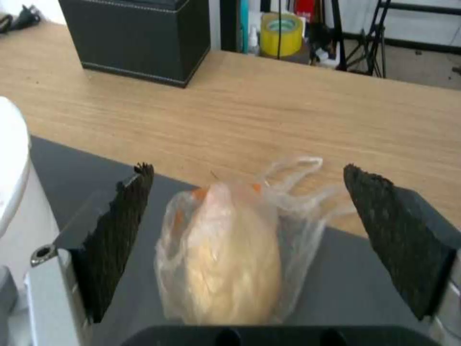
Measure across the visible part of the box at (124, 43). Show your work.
Physical size ≈ 22.8 cm
Endpoints: (74, 43), (209, 43)
Size in pixels = 209 - 74 = 135 px
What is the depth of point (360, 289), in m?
0.189
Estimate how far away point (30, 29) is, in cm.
50.0
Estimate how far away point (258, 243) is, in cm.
16.5
